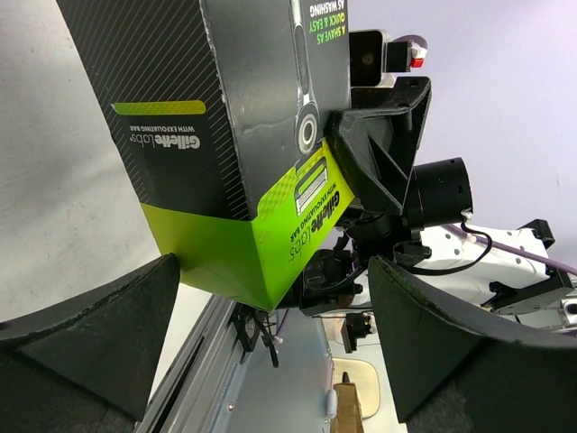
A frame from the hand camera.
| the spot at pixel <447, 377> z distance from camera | 0.077 m |
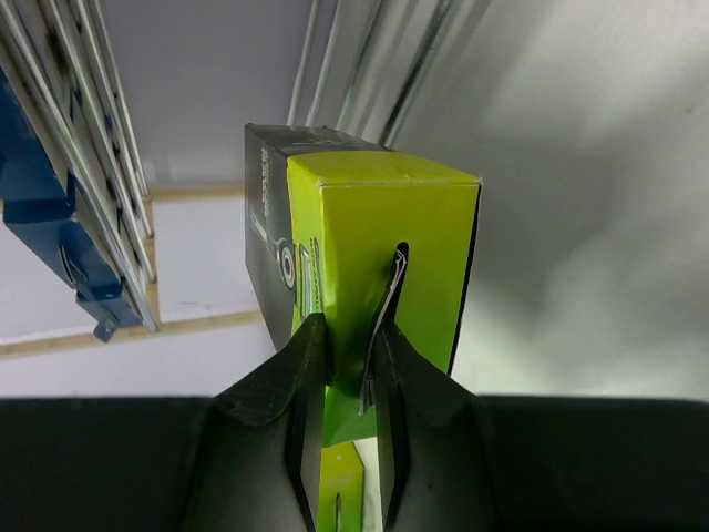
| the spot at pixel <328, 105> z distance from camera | 0.409 m |
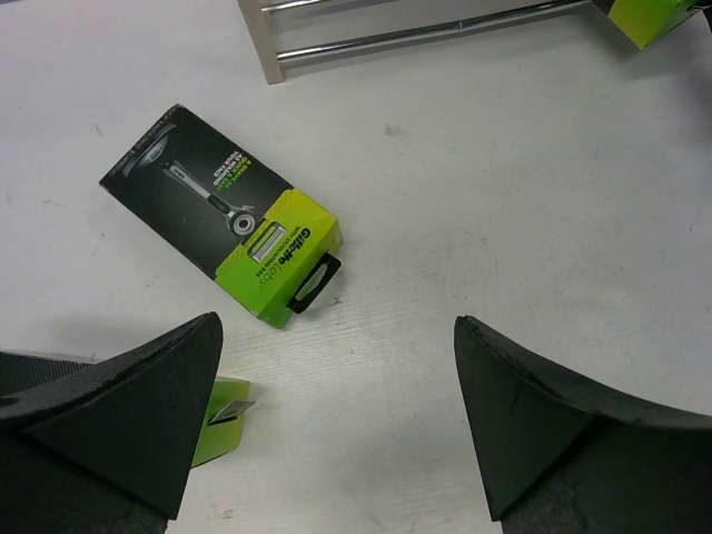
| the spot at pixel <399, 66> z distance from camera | 0.430 m |
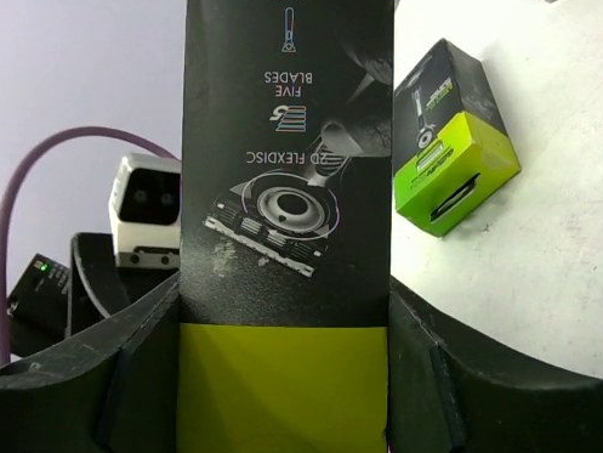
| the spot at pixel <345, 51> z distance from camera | 0.121 m |
